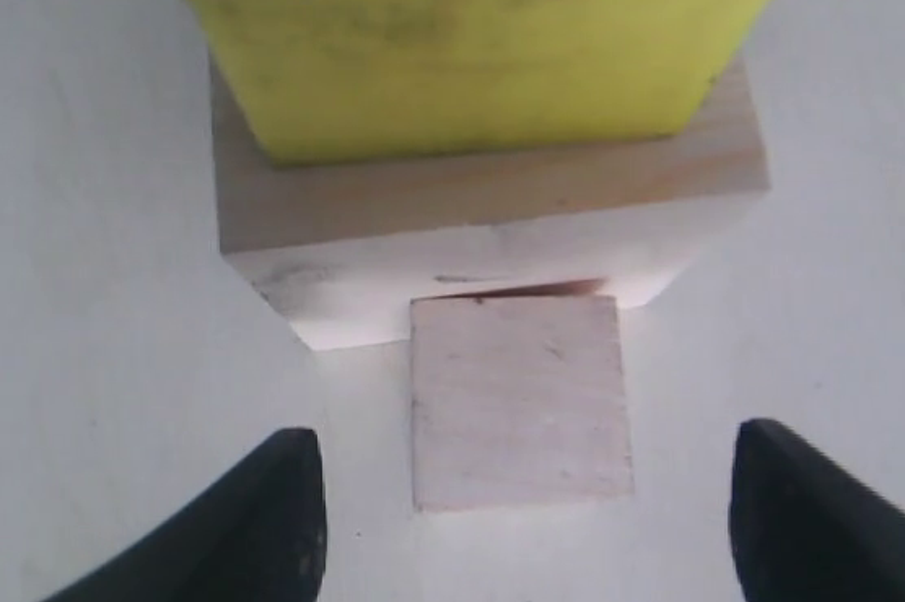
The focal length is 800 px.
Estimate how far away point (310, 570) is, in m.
0.11
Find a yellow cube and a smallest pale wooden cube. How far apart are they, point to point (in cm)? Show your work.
Yellow cube: pixel (375, 26), depth ≈ 8.3 cm
Smallest pale wooden cube: pixel (518, 396), depth ≈ 14.5 cm
Difference in the image plane ≈ 5.1 cm
Depth difference = 14.5 − 8.3 = 6.2 cm
Distance = √(difference in the image plane² + depth difference²) = √(5.1² + 6.2²) = 8.0 cm
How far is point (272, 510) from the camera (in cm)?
9.8
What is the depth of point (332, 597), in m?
0.17
